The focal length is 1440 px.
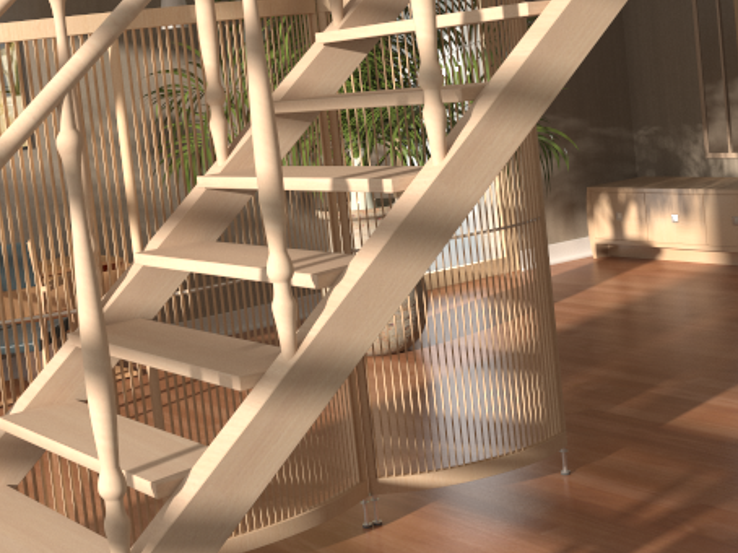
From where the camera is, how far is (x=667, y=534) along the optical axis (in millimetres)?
4276

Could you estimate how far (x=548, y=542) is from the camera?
4.29 m

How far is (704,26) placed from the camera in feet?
29.7

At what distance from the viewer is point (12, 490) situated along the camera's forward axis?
3.45 metres

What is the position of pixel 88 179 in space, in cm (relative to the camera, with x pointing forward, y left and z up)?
(359, 71, 24)

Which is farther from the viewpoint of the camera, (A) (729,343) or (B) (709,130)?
(B) (709,130)

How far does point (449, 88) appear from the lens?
3.22 metres

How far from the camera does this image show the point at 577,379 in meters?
6.21

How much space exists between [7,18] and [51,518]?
4492mm

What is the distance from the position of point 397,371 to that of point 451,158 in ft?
12.1

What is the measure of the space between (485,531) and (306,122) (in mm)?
1371

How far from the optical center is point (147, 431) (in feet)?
10.5

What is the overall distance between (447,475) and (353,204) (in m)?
2.69

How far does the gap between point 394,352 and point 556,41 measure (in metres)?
3.92

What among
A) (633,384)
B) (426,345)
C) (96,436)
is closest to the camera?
(96,436)

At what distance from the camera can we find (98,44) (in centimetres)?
259

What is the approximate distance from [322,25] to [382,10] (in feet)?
0.99

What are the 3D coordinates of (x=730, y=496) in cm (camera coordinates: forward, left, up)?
(456, -108, -66)

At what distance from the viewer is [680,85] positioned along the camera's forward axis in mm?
9309

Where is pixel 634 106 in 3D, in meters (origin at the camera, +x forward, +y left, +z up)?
(9.65, -1.73, 1.12)

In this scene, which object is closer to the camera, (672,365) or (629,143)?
(672,365)

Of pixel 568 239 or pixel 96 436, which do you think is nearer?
pixel 96 436

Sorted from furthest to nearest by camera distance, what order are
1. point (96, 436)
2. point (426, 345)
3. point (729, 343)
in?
1. point (426, 345)
2. point (729, 343)
3. point (96, 436)
